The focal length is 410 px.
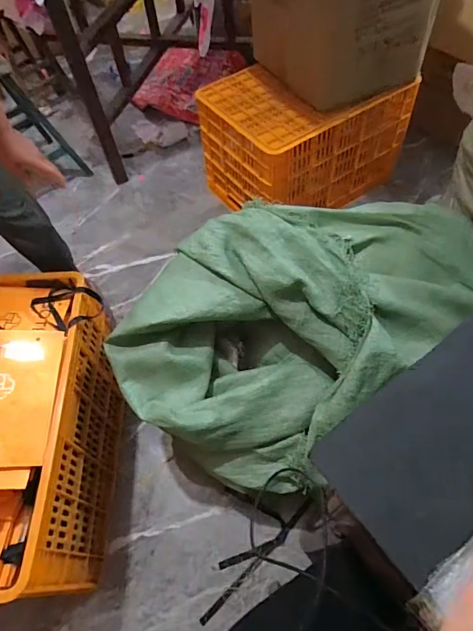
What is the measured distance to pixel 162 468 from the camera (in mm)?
1157

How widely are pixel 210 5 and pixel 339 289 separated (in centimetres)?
125.8

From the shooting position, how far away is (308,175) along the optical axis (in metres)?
1.446

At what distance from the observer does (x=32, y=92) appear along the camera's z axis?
7.296 feet

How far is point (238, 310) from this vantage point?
0.930m

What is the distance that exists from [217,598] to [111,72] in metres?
2.600

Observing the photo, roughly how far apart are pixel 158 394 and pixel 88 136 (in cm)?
192.9

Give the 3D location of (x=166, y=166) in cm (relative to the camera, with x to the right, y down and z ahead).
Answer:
(-31.8, -67.8, 188.0)

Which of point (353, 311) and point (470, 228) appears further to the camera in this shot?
point (470, 228)

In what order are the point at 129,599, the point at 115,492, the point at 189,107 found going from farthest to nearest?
the point at 189,107, the point at 115,492, the point at 129,599

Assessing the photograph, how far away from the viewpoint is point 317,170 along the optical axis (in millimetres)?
1458

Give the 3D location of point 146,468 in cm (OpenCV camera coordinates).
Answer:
(-25.3, 42.9, 116.3)

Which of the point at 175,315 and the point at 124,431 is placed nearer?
the point at 175,315

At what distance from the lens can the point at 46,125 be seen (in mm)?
1733

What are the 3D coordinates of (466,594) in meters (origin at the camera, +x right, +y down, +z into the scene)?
(0.171, 0.207, 0.309)

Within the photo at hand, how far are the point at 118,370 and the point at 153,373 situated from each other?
0.077m

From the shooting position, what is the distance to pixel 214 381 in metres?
0.978

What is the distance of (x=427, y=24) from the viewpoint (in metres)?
1.276

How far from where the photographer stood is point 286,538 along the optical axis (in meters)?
1.053

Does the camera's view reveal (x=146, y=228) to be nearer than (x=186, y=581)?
No

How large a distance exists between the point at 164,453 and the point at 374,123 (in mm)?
1307

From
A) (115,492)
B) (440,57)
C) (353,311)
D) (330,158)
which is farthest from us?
(440,57)

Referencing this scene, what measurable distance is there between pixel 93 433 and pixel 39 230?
1.943 ft
